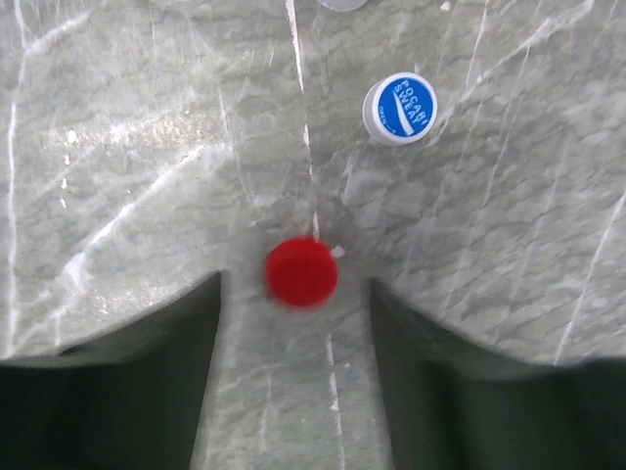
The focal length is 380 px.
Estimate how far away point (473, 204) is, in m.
0.19
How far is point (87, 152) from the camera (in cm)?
16.4
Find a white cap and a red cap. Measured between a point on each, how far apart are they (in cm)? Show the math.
White cap: pixel (401, 103), depth ≈ 16.1 cm
Red cap: pixel (300, 266), depth ≈ 16.9 cm
Offset in the image plane ≈ 8.1 cm
Depth offset = 16.9 - 16.1 = 0.8 cm
Total distance = √(offset in the image plane² + depth offset²) = √(8.1² + 0.8²) = 8.1 cm
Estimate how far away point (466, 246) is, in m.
0.19
